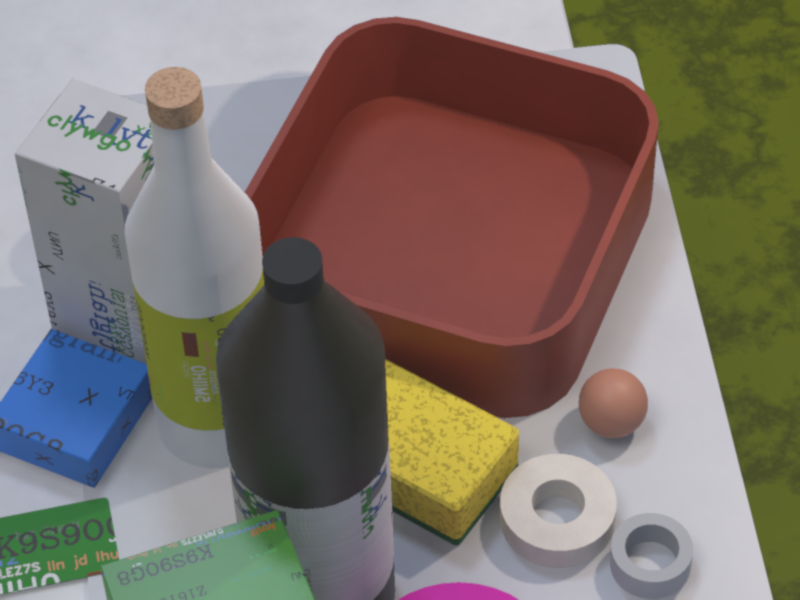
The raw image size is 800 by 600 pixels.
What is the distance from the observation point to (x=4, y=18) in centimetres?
179.1

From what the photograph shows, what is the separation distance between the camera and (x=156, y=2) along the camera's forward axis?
179.8 centimetres

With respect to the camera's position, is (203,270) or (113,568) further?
(203,270)

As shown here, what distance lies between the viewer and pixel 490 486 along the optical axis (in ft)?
4.934

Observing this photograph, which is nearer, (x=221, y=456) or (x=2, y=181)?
(x=221, y=456)

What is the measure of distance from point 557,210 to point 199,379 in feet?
1.021

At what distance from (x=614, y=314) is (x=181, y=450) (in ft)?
0.962

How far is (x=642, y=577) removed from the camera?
1.465 m

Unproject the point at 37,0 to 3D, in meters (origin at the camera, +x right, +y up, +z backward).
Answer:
(-0.260, 0.215, -1.801)

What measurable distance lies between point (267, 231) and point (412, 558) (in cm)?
25.7

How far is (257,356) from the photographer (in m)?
1.268

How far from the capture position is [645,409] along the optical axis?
1.531 meters

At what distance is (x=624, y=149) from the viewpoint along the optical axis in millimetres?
1677

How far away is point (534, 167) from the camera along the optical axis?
1.685 meters

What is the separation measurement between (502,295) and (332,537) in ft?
1.003

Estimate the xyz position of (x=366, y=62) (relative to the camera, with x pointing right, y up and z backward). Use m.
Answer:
(-0.023, 0.161, -1.695)

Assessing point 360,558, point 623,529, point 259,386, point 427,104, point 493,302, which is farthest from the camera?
point 427,104
